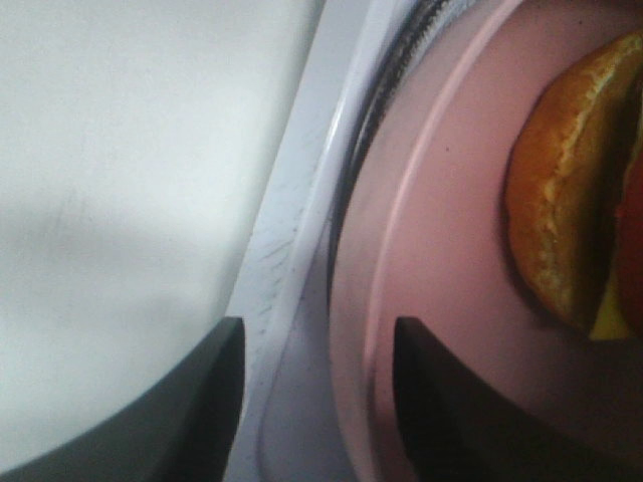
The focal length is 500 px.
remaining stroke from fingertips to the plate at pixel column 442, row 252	2.0 inches
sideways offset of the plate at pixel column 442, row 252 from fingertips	right: 1.6 inches
